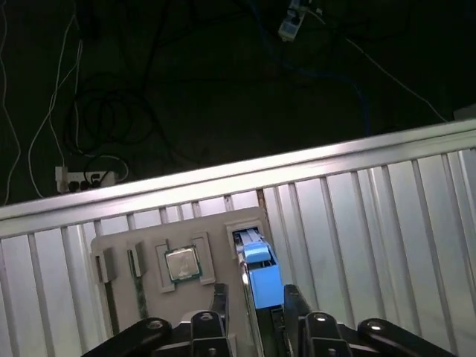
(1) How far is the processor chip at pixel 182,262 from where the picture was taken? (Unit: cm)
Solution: 32.9 cm.
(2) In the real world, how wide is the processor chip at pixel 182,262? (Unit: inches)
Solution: 1.3 in.
